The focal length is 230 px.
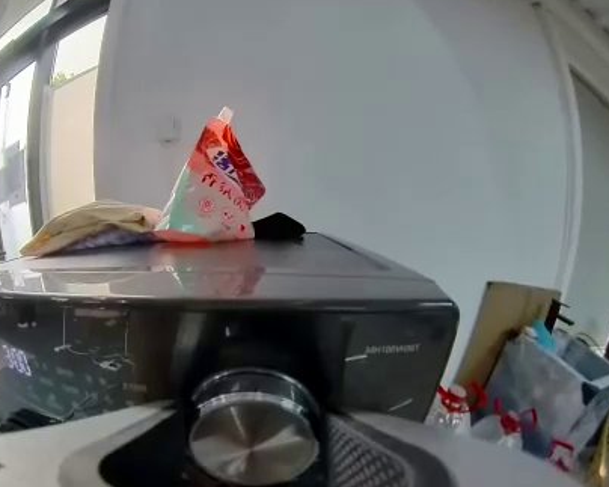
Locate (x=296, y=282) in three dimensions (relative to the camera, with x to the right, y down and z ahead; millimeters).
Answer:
(-4, 21, 122)

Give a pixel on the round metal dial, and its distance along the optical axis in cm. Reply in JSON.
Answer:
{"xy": [252, 424], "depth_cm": 7.8}

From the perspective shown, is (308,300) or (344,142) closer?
(308,300)

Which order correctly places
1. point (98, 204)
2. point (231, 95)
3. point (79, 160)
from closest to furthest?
point (98, 204)
point (231, 95)
point (79, 160)

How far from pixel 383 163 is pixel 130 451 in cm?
95.1

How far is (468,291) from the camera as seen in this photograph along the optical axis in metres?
0.929

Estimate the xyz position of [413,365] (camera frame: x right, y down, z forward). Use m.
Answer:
(0.064, 0.064, 0.112)

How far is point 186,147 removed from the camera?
788mm

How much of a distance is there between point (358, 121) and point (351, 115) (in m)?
0.030

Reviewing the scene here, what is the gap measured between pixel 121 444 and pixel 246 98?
38.24 inches

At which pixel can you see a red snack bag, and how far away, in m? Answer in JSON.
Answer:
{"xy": [214, 183], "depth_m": 0.334}

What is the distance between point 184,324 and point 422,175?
97.2 centimetres

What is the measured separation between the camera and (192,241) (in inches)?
11.16

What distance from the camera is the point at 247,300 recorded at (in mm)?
99

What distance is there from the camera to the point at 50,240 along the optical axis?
23.6cm

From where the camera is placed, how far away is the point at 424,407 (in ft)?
0.372

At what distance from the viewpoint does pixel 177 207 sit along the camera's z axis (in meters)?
0.281

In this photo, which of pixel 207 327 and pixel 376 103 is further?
pixel 376 103

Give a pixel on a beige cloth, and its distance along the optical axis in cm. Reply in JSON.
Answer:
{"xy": [94, 228], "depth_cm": 27.5}

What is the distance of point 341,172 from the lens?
0.841 meters
